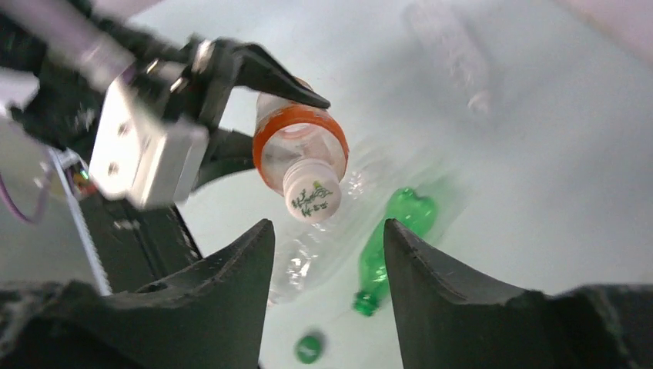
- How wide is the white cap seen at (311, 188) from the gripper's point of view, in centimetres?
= 2.9
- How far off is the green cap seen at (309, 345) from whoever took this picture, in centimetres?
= 38.7
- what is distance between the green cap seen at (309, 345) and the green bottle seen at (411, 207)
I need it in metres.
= 0.202
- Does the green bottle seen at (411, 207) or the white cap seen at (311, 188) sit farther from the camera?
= green bottle
